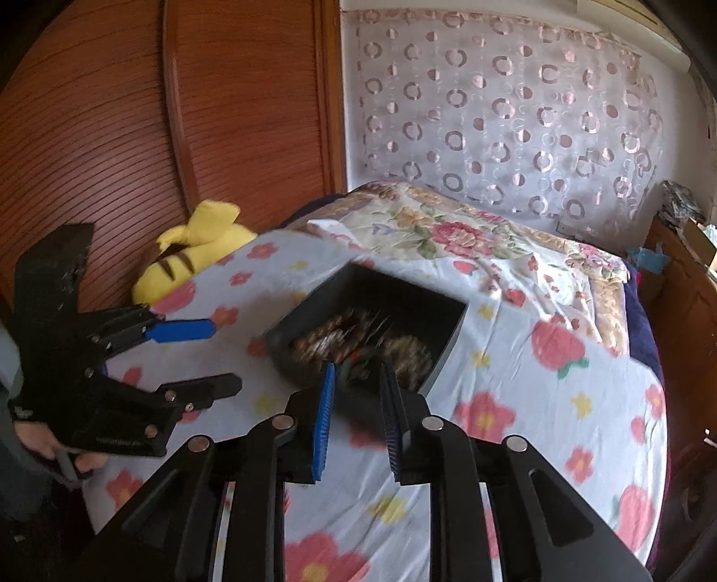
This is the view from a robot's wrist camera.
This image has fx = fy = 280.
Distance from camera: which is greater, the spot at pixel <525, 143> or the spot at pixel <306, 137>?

My answer is the spot at pixel <525, 143>.

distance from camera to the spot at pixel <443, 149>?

Depth: 1697 millimetres.

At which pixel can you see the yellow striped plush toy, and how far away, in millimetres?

<197, 255>, 618 millimetres

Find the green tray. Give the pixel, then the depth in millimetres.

I can't tell, because I don't see any green tray.

